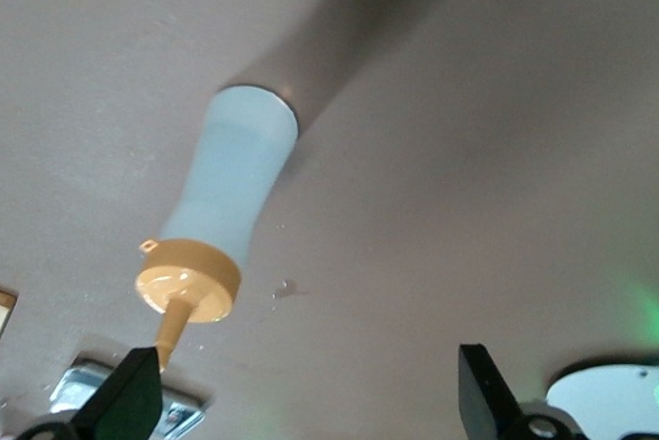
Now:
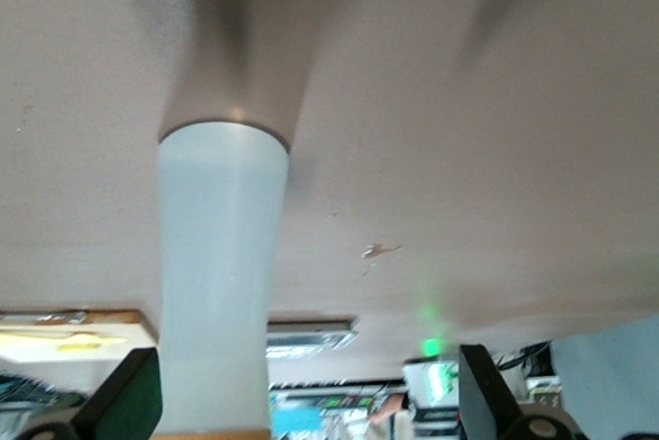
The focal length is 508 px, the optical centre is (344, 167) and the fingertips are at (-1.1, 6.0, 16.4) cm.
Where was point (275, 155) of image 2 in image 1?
[290, 137]
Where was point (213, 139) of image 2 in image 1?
[263, 101]
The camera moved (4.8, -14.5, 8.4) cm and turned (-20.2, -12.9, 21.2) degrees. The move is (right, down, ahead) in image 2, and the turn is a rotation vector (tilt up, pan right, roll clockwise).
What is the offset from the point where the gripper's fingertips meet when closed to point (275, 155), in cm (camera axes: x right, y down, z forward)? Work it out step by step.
Same point in image 1: (290, 137)
Lens distortion: small
Corrected for the turn = (290, 137) rotated by (20.2, 12.9, -21.2) degrees = (361, -49)
Disparity in y = -49 - 155 = -204 px
Pixels from centre = -49 - 167 = -216 px
Depth = (focal length * move down - pixels from centre * move ahead) / disparity = (508 * (-14.5) - (-216) * 8.4) / (-204) = (-7366 - (-1814.4)) / (-204) = -5551.6 / (-204) = 27.2 cm
Right of the camera = (x - centre x) * depth / focal length = (275 - 344) * 27.2 / 508 = -3.7 cm
Down from the camera = (y - centre y) * depth / focal length = (155 - 167) * 27.2 / 508 = -0.6 cm
From the fingertips = (right, down, depth) - fingertips = (-3.7, -0.6, 27.2) - (-1.1, 6.0, 16.4) = (-2.6, -6.6, 10.8) cm
Would the fingertips close on that exact spot? no
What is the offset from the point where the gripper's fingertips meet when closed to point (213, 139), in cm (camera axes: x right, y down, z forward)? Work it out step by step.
Same point in image 1: (263, 101)
Lens distortion: small
Corrected for the turn = (263, 101) rotated by (20.2, 12.9, -21.2) degrees = (319, -75)
Disparity in y = -75 - 139 = -214 px
Pixels from centre = -75 - 167 = -242 px
Depth = (focal length * move down - pixels from centre * move ahead) / disparity = (508 * (-14.5) - (-242) * 8.4) / (-214) = (-7366 - (-2032.8)) / (-214) = -5333.2 / (-214) = 24.9 cm
Right of the camera = (x - centre x) * depth / focal length = (213 - 344) * 24.9 / 508 = -6.4 cm
Down from the camera = (y - centre y) * depth / focal length = (139 - 167) * 24.9 / 508 = -1.4 cm
From the fingertips = (right, down, depth) - fingertips = (-6.4, -1.4, 24.9) - (-1.1, 6.0, 16.4) = (-5.3, -7.4, 8.5) cm
Would the fingertips close on that exact spot? no
